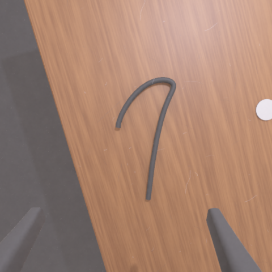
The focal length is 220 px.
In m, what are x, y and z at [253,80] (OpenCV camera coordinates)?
(0.137, -0.065, 0.245)

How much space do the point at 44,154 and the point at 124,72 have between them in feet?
2.554

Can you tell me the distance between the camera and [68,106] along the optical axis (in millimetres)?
253

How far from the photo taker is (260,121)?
0.249m

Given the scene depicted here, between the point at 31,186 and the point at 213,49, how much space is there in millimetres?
921

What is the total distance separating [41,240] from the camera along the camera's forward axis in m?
0.950

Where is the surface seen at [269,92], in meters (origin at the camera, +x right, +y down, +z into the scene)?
(0.156, -0.051, 0.246)

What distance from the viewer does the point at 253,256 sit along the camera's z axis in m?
0.264

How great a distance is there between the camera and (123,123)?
0.253 meters

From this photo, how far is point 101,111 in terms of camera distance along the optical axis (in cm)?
25.3

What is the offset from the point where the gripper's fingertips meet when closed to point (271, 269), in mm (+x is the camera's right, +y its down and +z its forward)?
(177, 126, 149)

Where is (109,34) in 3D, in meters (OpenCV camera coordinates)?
(-0.030, -0.115, 0.245)

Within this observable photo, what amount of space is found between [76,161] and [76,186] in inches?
28.19

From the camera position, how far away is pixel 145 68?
24.7 centimetres

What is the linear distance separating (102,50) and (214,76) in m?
0.132

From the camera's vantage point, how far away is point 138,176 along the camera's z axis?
0.258 metres

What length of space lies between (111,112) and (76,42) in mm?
88

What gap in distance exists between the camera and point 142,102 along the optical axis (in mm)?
251

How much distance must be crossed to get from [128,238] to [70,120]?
159 mm
